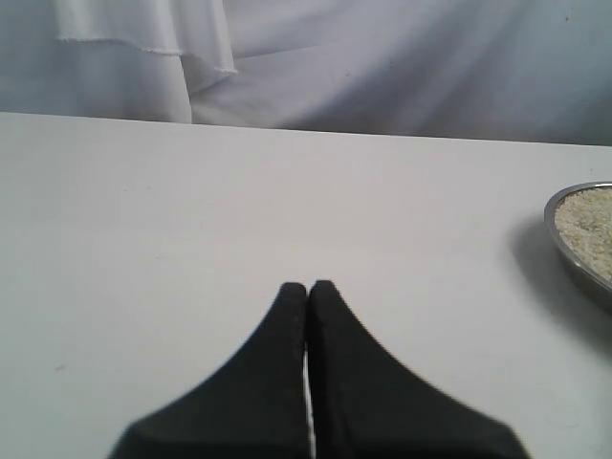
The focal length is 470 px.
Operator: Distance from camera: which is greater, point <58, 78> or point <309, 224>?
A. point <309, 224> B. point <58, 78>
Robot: B
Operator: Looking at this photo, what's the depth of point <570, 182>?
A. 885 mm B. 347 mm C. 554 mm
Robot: C
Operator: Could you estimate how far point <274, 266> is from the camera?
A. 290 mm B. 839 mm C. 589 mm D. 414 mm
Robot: D
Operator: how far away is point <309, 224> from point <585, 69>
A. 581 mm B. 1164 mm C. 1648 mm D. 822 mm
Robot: A
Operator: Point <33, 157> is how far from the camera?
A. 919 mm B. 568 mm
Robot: B
